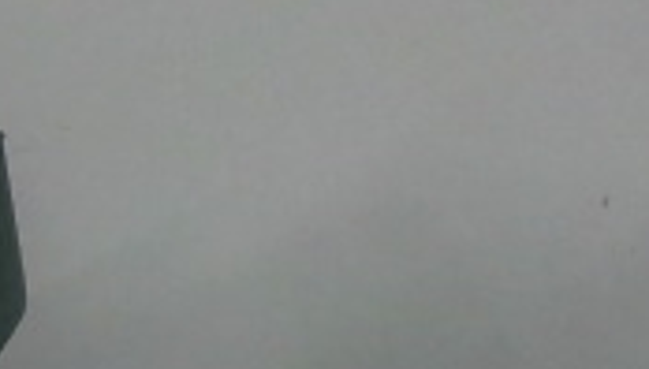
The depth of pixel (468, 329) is 13.7 centimetres.
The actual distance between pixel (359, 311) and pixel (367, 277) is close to 0.7 centimetres.
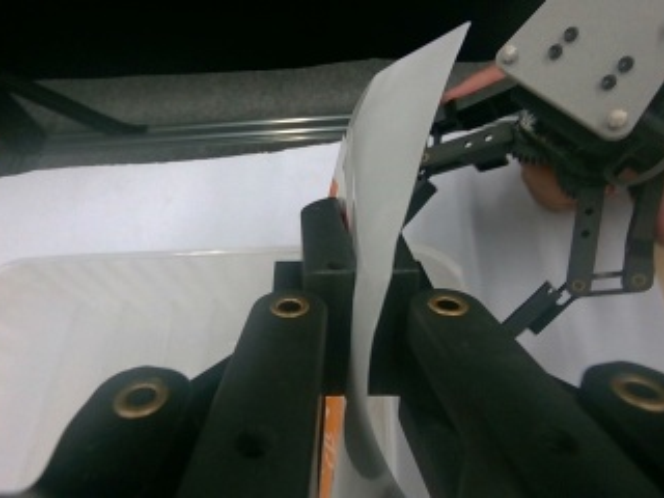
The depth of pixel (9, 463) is 22.2 centimetres.
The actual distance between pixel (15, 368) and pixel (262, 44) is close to 140.9 centimetres.
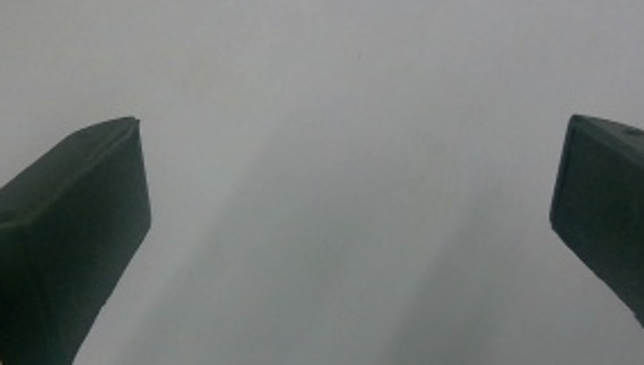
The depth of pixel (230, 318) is 17.1 centimetres.
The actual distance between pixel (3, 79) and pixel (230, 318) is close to 20.1 centimetres.
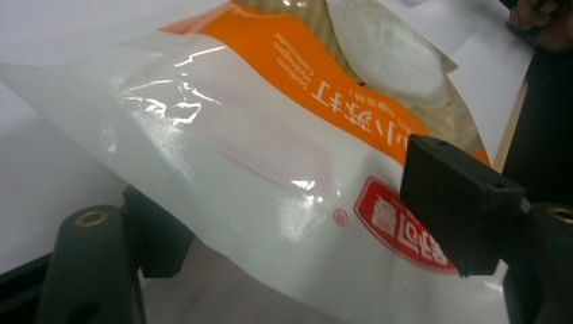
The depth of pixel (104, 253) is 5.8 centimetres.
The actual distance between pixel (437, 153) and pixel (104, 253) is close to 9.3 centimetres.
